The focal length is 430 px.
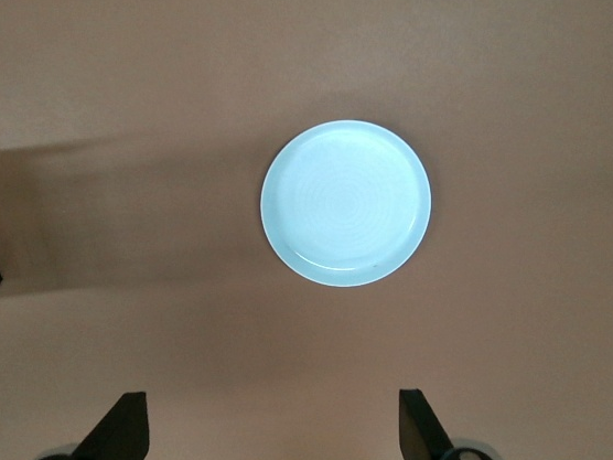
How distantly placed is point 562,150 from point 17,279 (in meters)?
0.655

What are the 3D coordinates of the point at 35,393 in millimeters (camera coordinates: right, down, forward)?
(-368, 222, 563)

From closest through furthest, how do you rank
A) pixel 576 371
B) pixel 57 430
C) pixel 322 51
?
pixel 322 51 < pixel 576 371 < pixel 57 430

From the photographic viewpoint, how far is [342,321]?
0.525 m

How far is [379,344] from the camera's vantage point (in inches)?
20.95

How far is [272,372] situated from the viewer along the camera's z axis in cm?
54.6

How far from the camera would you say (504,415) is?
0.556 meters

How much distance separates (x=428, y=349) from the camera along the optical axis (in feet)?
1.746

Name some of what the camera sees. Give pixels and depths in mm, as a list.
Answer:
- plate [345, 204]: 483 mm

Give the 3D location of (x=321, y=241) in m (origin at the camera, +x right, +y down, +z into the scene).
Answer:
(0.017, 0.013, 0.495)

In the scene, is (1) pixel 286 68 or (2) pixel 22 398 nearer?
(1) pixel 286 68

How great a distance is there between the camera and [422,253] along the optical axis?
19.65 inches

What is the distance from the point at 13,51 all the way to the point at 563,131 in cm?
58.9

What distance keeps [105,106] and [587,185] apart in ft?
1.756

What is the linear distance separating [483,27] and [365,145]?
0.163 metres

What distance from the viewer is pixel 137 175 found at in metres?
0.481

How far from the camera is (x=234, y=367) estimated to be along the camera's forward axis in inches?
21.47

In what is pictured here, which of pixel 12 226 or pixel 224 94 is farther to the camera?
pixel 12 226
